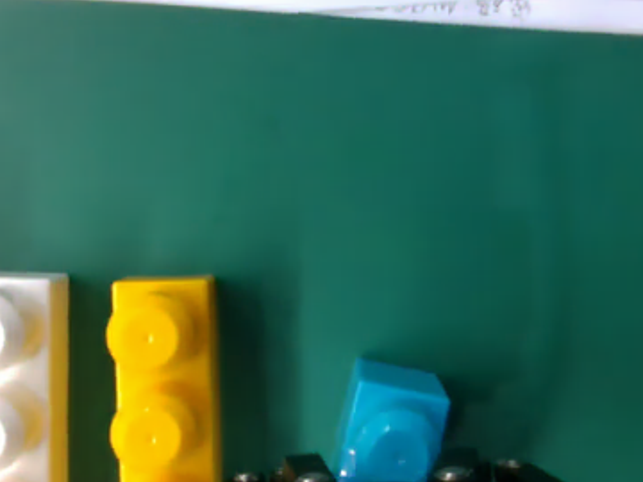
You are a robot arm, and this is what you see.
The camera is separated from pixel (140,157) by 298 millimeters.
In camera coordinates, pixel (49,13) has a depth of 294 millimeters.
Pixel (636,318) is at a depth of 298 millimeters.
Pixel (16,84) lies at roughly 296 millimeters from the camera.
